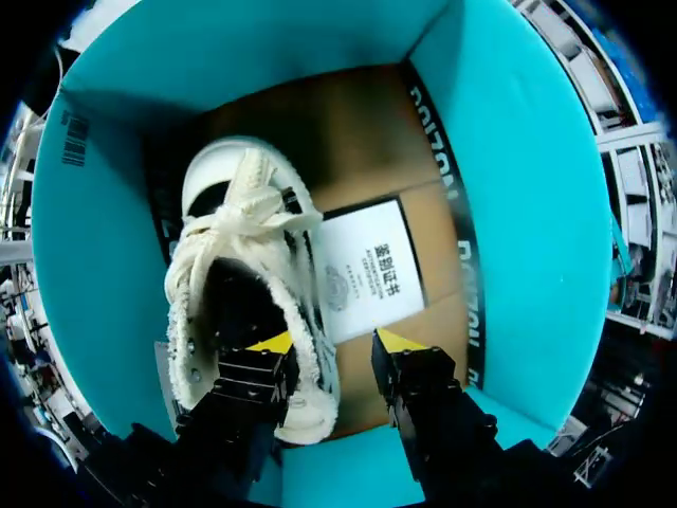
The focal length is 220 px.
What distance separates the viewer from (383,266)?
0.642 ft

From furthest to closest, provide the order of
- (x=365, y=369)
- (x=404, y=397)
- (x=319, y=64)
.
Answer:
(x=365, y=369), (x=319, y=64), (x=404, y=397)

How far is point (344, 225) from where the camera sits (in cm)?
19.0

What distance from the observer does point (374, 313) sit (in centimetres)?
19.9

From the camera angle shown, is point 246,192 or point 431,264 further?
point 431,264

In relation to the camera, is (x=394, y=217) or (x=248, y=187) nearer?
(x=248, y=187)

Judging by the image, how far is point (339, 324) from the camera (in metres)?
0.196

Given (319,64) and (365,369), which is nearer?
(319,64)

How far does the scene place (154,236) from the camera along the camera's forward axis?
13.3 cm

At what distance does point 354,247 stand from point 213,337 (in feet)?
0.433

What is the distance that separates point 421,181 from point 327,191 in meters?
0.087

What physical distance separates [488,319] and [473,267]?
0.176 ft

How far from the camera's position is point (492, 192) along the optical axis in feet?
0.445

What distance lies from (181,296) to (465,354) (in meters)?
0.272

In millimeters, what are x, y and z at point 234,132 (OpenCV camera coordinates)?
(-98, -111, 173)

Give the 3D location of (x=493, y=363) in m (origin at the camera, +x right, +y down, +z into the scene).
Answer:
(0.160, 0.116, 0.169)

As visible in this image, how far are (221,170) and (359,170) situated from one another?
11.4cm

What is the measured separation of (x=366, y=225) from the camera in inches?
7.55

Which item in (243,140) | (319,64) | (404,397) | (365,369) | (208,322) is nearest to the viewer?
(404,397)

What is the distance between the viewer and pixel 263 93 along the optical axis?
17.2 centimetres

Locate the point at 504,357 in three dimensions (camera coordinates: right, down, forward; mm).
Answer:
(160, 102, 154)

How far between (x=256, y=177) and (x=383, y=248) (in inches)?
4.85

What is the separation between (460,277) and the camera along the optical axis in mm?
199
